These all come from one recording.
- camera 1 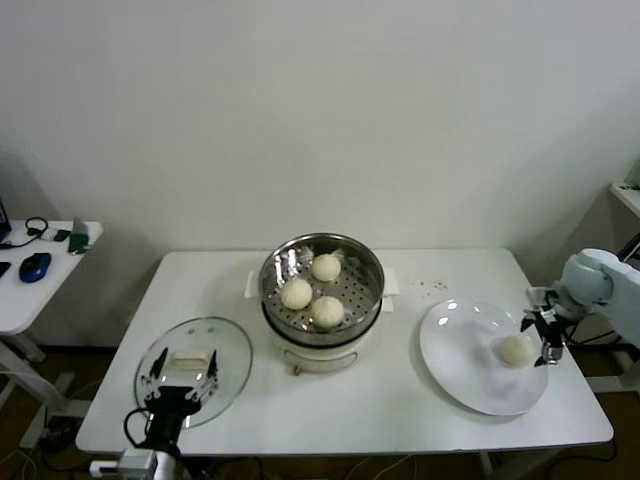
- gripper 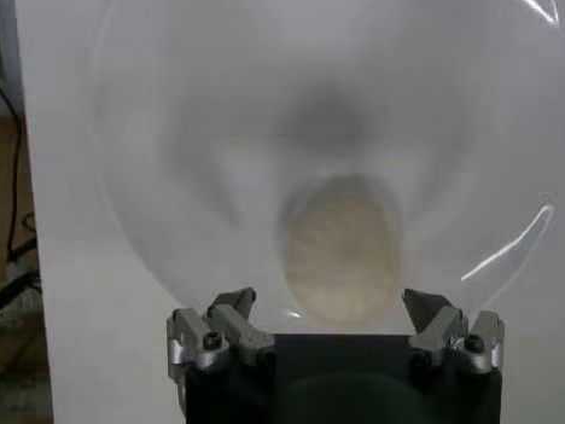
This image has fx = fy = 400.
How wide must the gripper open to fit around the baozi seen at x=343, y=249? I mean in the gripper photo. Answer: 8.5 centimetres
